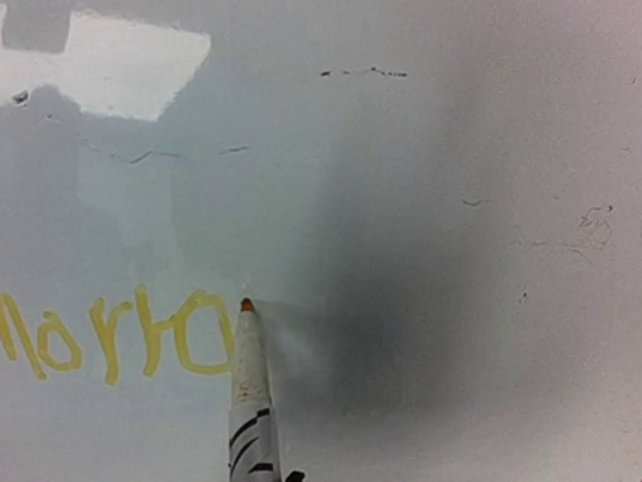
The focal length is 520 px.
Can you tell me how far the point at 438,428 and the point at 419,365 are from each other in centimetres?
2.9

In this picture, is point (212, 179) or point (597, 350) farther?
point (597, 350)

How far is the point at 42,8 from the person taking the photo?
101 millimetres

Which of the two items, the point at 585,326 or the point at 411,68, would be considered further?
the point at 585,326

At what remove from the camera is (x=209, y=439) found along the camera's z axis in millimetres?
155

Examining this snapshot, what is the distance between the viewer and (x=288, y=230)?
13.0 cm

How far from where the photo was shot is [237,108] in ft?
0.38

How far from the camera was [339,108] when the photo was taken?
119mm

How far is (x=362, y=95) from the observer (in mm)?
118

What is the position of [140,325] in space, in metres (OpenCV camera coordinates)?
(-0.050, 0.023, 0.137)

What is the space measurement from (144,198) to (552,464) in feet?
0.57

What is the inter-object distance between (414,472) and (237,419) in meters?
0.10

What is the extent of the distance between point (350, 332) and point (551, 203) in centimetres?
6.7

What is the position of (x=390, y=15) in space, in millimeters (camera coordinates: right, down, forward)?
(17, -52, 112)

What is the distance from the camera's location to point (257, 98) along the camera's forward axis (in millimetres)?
116

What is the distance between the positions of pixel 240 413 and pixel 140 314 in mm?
49

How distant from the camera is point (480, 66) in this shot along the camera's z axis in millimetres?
118

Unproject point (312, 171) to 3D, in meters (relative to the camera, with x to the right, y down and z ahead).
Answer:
(-0.002, -0.017, 0.124)

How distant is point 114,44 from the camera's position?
0.11 meters

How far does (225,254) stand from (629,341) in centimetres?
13.9
